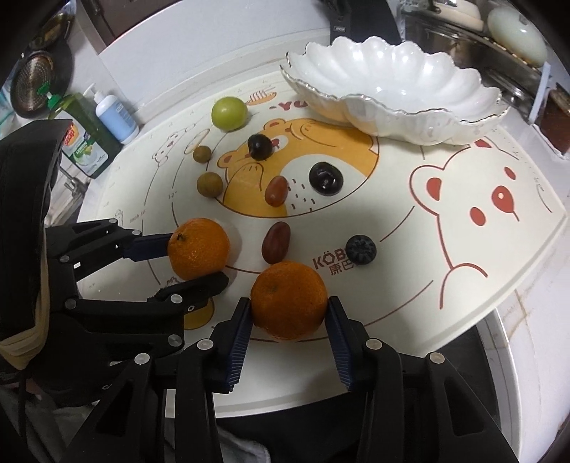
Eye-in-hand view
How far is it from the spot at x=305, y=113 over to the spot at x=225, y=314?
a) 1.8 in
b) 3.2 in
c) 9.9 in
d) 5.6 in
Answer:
c
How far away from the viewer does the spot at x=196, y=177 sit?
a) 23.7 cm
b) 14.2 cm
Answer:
a
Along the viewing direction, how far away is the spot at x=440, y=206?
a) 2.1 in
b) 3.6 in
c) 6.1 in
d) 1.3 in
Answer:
c
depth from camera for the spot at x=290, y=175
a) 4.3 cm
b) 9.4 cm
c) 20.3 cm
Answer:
c
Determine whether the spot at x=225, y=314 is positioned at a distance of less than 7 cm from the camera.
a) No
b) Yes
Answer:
a
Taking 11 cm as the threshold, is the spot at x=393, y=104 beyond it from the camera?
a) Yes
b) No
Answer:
a
